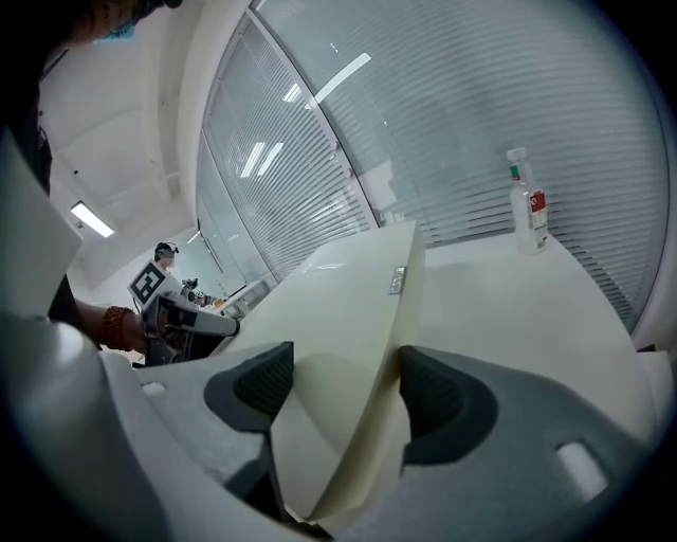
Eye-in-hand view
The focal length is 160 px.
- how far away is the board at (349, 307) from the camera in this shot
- 11.8 cm
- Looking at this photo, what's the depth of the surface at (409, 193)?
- 44.5 cm
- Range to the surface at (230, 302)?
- 140.2 cm
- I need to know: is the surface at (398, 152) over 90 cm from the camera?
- no
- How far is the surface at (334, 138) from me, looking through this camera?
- 45.8 cm
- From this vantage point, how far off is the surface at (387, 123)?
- 36.5 cm
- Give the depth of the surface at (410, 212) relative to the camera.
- 47.3 cm
